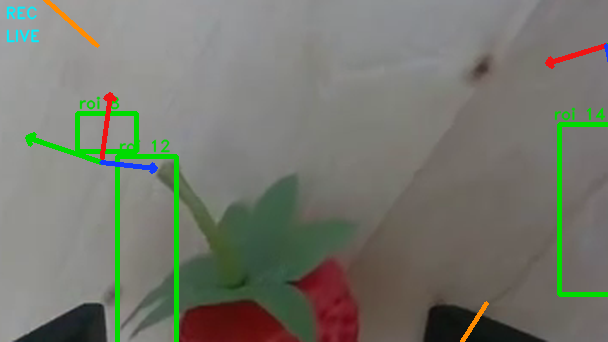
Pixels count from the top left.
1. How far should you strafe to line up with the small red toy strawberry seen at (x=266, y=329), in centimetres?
left by 0.3 cm
